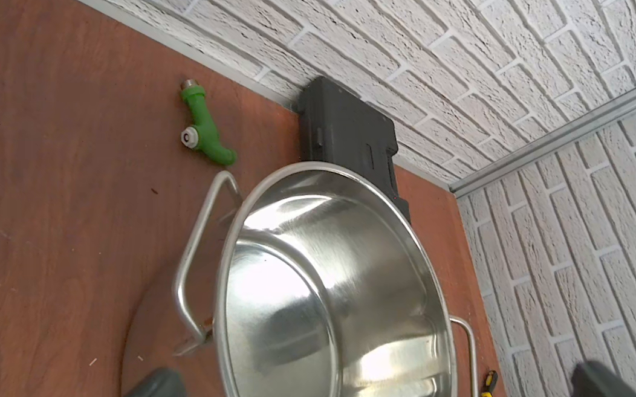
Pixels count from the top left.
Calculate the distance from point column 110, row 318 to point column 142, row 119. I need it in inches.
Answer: ~7.5in.
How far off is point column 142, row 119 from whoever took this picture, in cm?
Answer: ~46.7cm.
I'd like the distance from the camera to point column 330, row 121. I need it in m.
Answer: ~0.587m.
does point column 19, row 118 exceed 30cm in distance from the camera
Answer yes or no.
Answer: Yes.
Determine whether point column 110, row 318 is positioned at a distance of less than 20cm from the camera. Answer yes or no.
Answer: No.
